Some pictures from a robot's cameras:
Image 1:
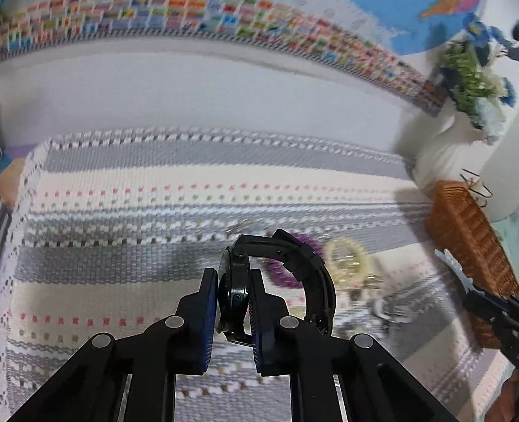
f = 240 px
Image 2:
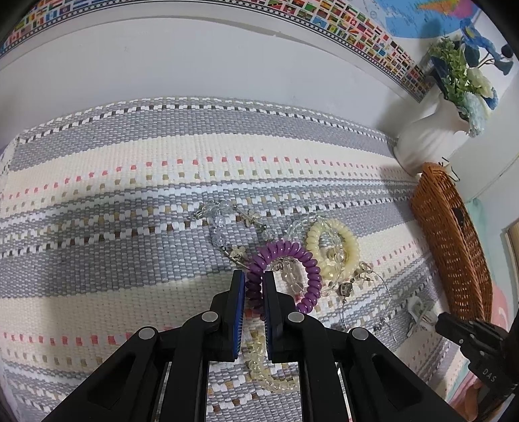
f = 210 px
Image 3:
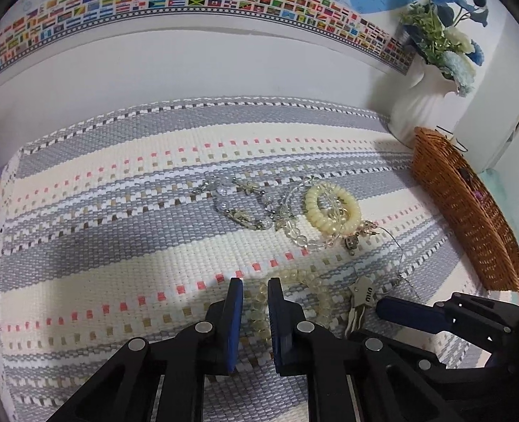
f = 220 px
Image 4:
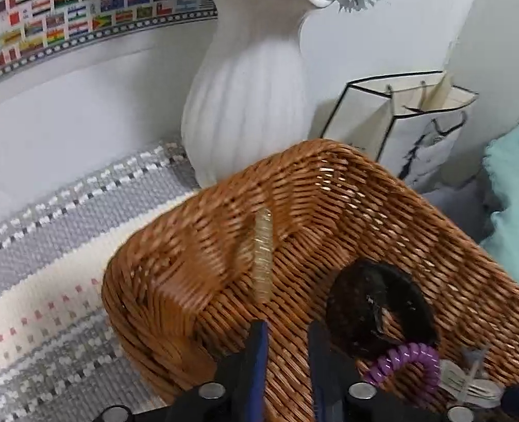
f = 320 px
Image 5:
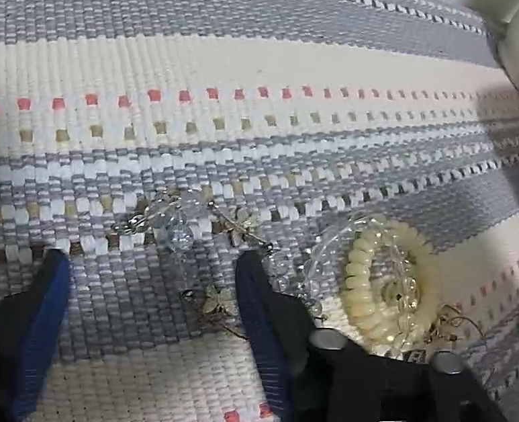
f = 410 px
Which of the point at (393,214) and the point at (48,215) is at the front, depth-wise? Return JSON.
{"answer": "point at (48,215)"}
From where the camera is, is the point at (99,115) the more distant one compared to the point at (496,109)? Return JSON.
{"answer": false}
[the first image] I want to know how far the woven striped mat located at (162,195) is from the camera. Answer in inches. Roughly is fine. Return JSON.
{"answer_in": 8}
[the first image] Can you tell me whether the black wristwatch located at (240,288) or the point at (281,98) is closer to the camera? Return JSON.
{"answer": "black wristwatch located at (240,288)"}
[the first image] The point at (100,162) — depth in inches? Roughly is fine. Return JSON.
{"answer_in": 8}
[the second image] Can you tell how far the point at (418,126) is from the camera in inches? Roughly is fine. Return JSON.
{"answer_in": 11}
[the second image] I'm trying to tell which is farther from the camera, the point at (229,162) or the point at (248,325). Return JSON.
{"answer": "point at (229,162)"}
